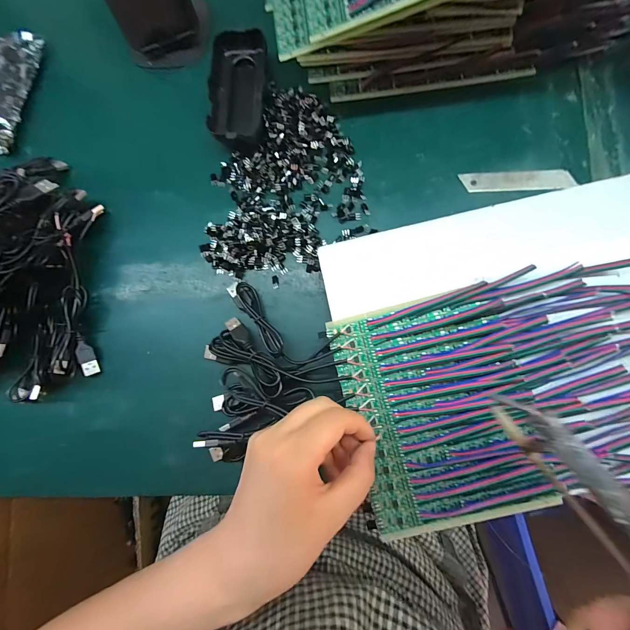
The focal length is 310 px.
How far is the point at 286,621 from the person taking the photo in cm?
18.1

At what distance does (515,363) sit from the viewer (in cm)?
23.2

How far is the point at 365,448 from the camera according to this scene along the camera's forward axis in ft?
0.67

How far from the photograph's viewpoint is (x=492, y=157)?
11.62 inches

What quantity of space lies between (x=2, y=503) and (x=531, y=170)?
3.180ft

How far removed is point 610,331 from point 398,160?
21.9 cm

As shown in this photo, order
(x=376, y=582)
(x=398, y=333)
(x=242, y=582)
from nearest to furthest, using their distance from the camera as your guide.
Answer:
1. (x=242, y=582)
2. (x=398, y=333)
3. (x=376, y=582)

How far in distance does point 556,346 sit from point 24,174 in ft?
1.53

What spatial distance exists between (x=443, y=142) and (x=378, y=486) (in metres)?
0.31

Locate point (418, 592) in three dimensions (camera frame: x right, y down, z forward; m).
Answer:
(0.095, 0.254, 0.286)

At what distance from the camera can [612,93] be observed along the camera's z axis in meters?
0.29

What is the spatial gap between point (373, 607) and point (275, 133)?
38.6 centimetres

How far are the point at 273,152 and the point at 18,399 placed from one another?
332 mm

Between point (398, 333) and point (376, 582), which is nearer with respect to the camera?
point (398, 333)

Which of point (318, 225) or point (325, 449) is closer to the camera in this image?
point (325, 449)

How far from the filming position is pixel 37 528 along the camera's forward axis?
0.63 m

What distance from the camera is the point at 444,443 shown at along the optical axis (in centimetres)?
23.5

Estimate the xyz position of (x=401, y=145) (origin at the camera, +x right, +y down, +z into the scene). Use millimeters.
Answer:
(84, -163, 302)

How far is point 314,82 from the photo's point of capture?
312mm

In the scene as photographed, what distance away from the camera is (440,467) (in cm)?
23.3

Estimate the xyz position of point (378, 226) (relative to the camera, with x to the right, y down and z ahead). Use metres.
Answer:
(0.059, -0.083, 0.292)

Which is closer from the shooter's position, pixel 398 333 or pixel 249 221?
pixel 398 333

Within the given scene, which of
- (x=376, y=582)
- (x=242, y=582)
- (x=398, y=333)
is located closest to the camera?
(x=242, y=582)
